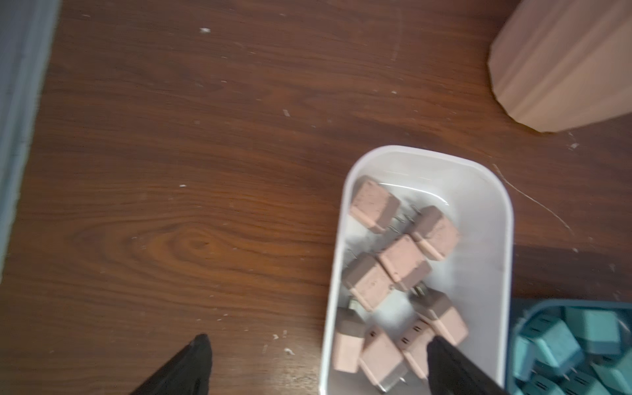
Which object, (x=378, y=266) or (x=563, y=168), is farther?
(x=563, y=168)

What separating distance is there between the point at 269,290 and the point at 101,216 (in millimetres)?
187

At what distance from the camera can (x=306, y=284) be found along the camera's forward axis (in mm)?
246

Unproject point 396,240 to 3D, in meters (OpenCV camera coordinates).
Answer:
(0.090, 0.035, 0.247)

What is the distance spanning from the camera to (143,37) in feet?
0.835

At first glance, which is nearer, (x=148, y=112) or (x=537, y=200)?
(x=148, y=112)

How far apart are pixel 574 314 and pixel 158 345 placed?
452 mm

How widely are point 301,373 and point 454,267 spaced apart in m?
0.208

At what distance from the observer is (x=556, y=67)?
21.2 centimetres

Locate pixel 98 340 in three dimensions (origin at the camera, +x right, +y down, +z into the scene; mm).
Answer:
(-213, 121, 216)

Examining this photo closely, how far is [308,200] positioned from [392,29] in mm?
239

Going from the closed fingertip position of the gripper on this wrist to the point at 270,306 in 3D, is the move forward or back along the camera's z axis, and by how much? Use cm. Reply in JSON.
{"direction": "forward", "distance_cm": 14.3}

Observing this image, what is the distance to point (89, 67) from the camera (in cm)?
24.3

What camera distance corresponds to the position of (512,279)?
272mm

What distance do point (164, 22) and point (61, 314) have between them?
1.028 feet

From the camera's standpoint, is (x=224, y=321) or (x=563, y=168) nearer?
(x=224, y=321)

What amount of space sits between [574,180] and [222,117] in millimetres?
453

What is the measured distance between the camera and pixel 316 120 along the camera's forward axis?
0.266m

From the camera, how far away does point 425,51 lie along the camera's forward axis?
0.288m

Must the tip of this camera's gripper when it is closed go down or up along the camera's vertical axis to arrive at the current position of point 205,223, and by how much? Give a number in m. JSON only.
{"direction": "up", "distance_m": 0.035}

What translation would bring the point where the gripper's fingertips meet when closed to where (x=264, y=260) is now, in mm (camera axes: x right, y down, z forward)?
(-57, 3, 147)

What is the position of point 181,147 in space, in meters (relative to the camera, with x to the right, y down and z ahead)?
(-0.149, -0.062, 0.244)

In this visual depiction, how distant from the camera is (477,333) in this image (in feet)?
0.746

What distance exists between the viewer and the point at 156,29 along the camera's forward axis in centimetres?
25.8

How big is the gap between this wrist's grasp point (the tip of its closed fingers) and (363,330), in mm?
151
